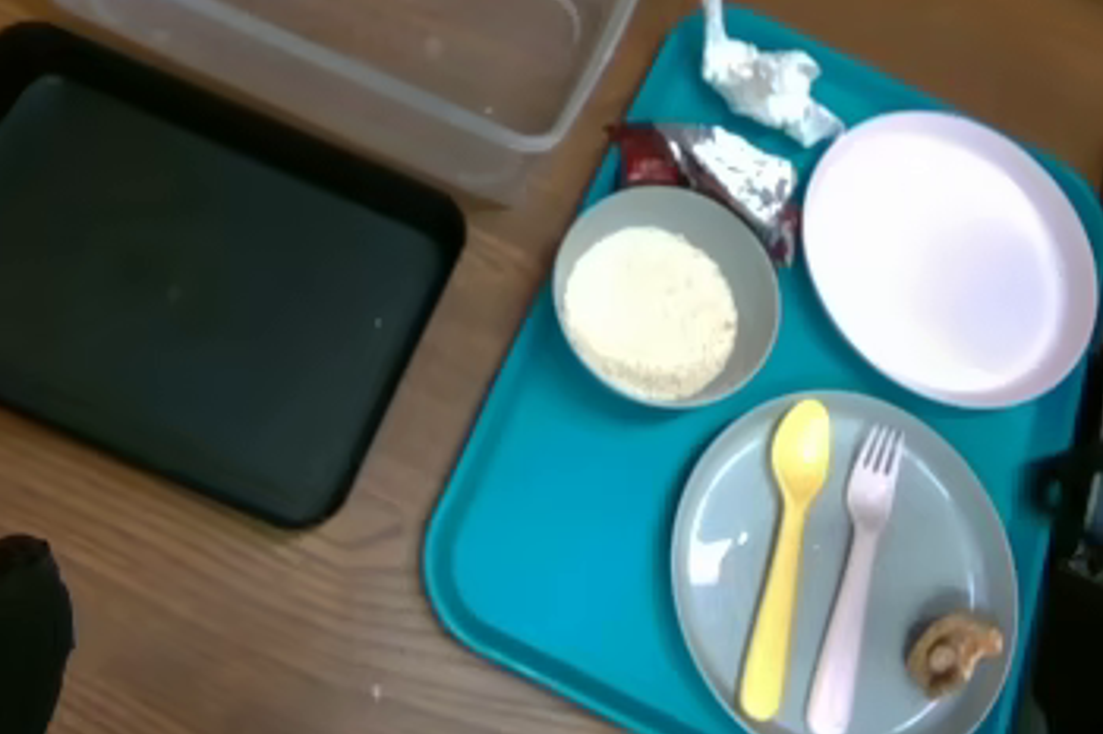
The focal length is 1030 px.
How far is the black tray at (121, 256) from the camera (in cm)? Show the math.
True size ≈ 18.9 cm
Opposite edges: (63, 430), (207, 95)
Size in the image = √((207 - 63)² + (430 - 95)²) = 365 px
Distance = focal length · true size / size in the image = 1030 · 18.9 / 365 = 53.3 cm
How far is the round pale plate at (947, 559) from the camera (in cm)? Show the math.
True size ≈ 18.8 cm
Opposite edges: (708, 448), (980, 719)
Size in the image = √((980 - 708)² + (719 - 448)²) = 384 px
Distance = focal length · true size / size in the image = 1030 · 18.8 / 384 = 50.4 cm
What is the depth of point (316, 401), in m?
0.521
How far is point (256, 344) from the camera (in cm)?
52.7
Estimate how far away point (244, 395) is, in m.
0.516
